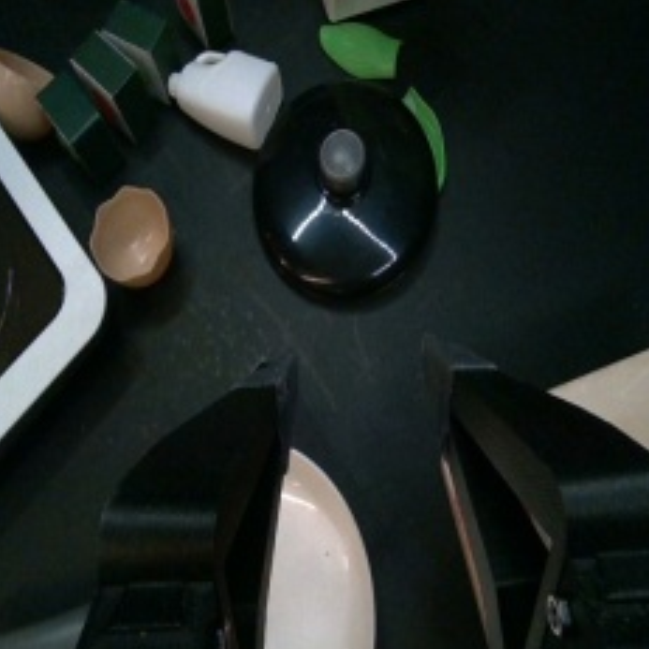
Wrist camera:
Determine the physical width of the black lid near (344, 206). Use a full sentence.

The true width of the black lid near (344, 206) is 98 millimeters.

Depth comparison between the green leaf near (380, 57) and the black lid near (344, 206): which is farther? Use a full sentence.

Of the green leaf near (380, 57) and the black lid near (344, 206), the more remote from the camera is the green leaf.

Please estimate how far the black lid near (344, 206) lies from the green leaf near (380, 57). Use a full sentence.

The distance from the black lid near (344, 206) to the green leaf near (380, 57) is 94 millimeters.

